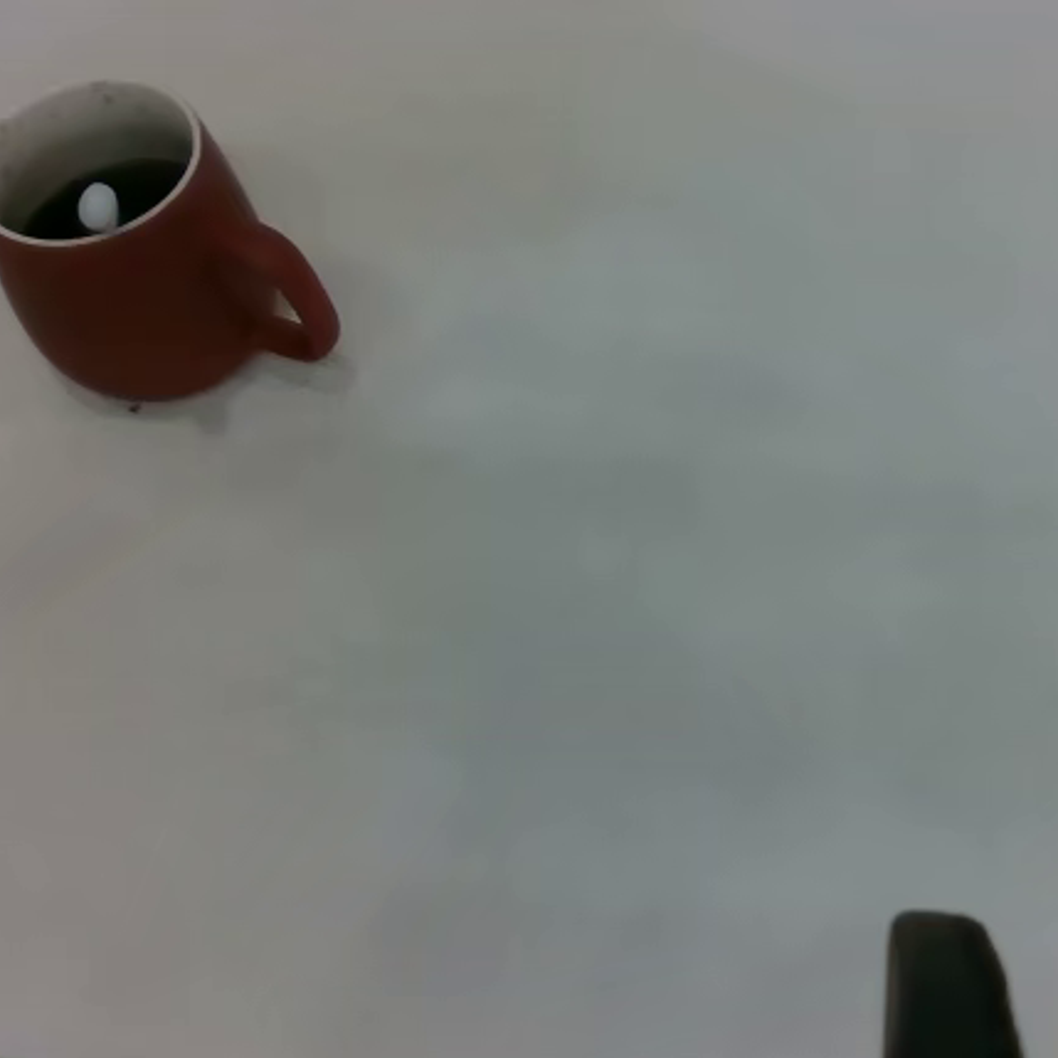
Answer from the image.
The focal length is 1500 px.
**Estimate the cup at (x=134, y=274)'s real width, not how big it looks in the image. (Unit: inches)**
3.9

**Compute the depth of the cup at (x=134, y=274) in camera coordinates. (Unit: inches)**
20.6

